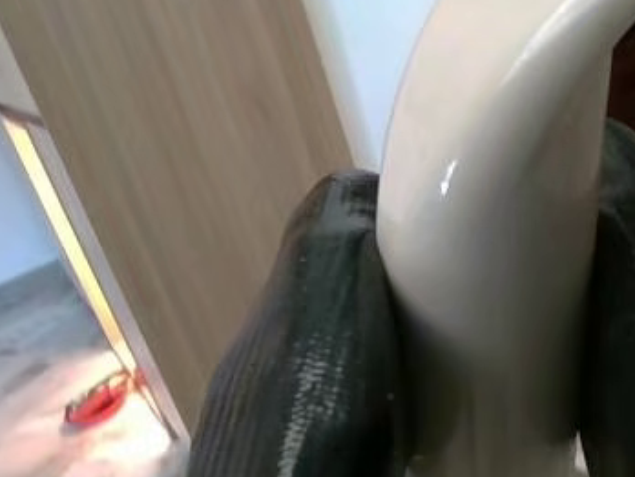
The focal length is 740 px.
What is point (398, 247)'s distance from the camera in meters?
0.07

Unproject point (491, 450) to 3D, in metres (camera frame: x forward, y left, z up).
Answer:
(0.077, -0.018, -0.022)

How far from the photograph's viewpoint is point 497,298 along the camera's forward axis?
0.211ft

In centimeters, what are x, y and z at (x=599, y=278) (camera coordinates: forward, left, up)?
(6.6, -2.6, -0.4)

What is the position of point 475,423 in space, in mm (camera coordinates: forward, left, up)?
(75, -16, -19)

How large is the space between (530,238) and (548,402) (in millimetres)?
22

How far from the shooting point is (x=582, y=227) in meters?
0.06

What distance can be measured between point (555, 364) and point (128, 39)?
3.584 ft

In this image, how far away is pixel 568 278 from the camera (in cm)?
6.4

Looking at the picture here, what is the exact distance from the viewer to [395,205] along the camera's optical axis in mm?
65

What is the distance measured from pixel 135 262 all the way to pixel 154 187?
118 mm

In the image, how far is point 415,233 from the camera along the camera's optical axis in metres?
0.06

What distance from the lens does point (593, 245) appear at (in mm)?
66

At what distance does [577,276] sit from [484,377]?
0.01 meters

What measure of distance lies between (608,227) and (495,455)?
0.03 metres

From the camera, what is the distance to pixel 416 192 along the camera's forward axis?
0.06 meters

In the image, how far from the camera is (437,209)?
2.41 inches
